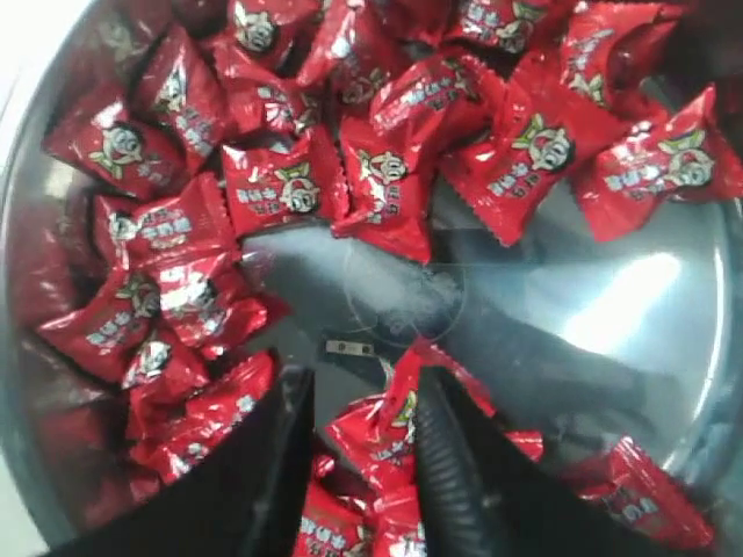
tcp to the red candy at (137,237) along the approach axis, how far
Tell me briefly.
To be level with the red candy at (137,237), the gripper must still advance 6.7 centimetres.

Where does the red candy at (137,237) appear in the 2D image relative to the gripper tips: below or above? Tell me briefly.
The red candy at (137,237) appears above the gripper tips in the 2D image.

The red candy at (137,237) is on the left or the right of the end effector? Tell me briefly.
Relative to the end effector, the red candy at (137,237) falls on the left.

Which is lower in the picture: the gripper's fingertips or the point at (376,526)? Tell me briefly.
In the picture, the point at (376,526) appears lower than the gripper's fingertips.

